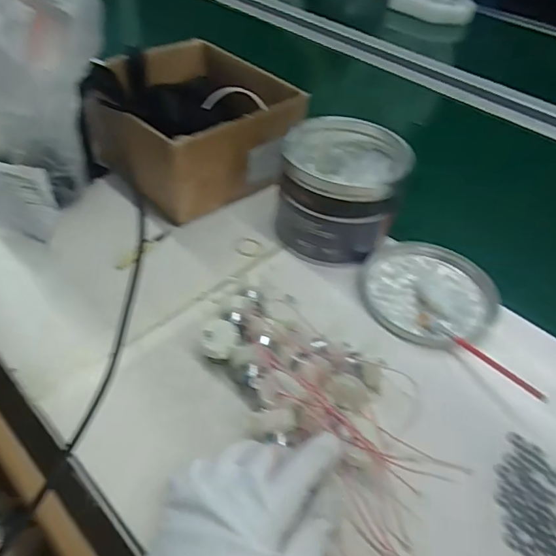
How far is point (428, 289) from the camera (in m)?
0.48
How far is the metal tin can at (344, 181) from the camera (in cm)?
51.1
